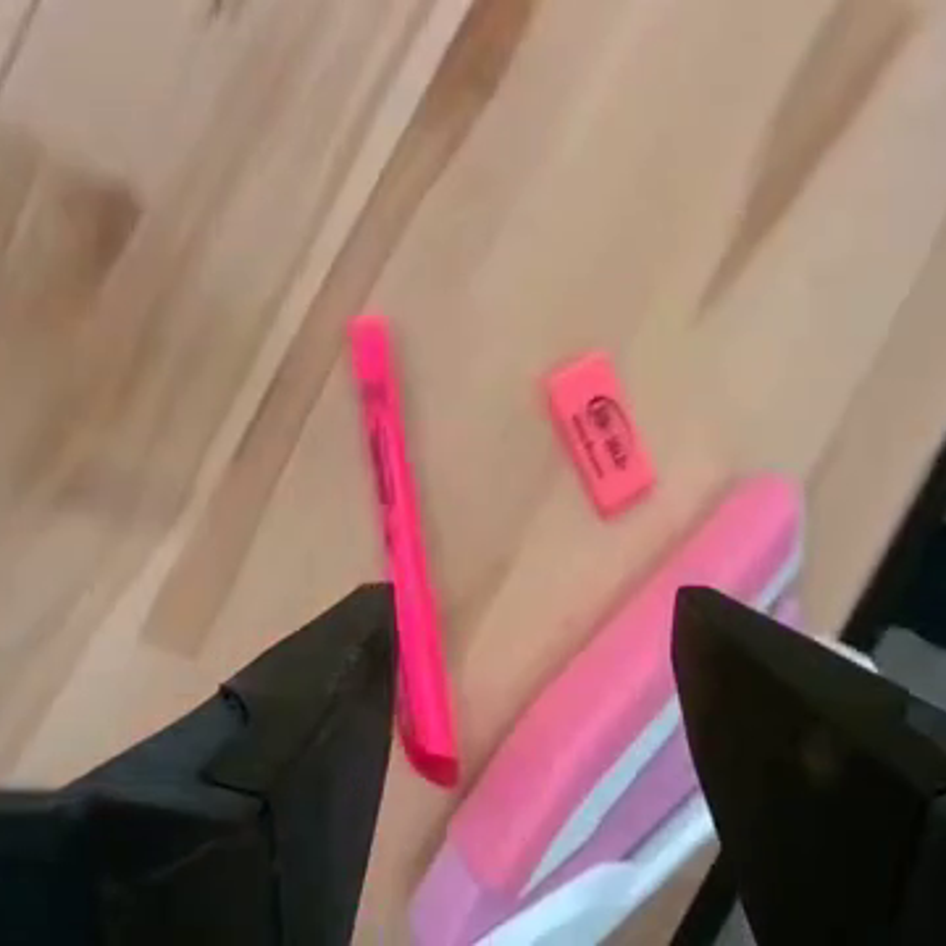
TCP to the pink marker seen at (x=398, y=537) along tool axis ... 120 millimeters
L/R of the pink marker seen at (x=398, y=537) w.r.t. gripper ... Left
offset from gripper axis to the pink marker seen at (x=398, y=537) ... 31 millimeters left; 40 millimeters down
